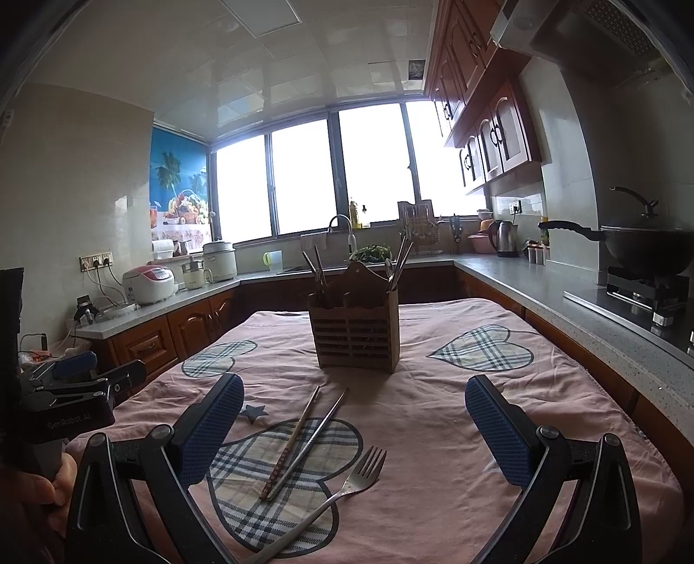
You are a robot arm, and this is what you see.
Given 40 centimeters, is the metal fork near (343, 490) nearer the camera than that?
A. No
B. Yes
=> B. Yes
Need the closer of the wooden utensil holder near (355, 332) and the wooden chopstick near (292, 441) to the camera.
A. the wooden utensil holder
B. the wooden chopstick
=> B. the wooden chopstick
How much farther away does the surface at (170, 186) sit than the surface at (372, 486)?
A. 75.8 centimeters
B. 664.5 centimeters
C. 322.3 centimeters
D. 156.4 centimeters
=> D. 156.4 centimeters
depth of the surface at (130, 342)
A. 84.7 centimeters
B. 48.9 centimeters
C. 16.4 centimeters
D. 28.3 centimeters
=> A. 84.7 centimeters
